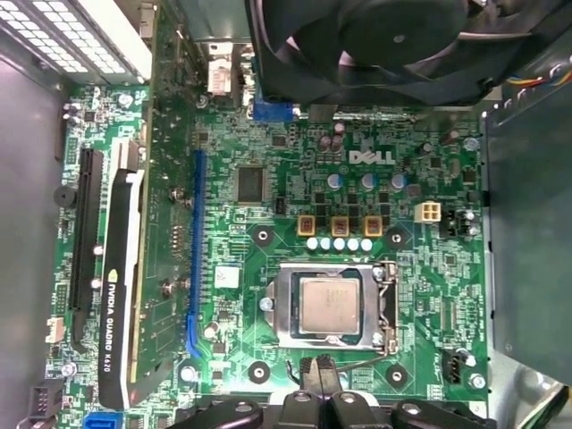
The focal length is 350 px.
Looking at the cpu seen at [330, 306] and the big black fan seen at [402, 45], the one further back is the cpu.
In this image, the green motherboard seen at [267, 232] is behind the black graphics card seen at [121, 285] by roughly 2.8 in.
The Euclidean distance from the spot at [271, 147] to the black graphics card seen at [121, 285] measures 4.5 in.
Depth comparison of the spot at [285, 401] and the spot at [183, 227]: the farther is the spot at [183, 227].
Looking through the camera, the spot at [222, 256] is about 7.9 in away.
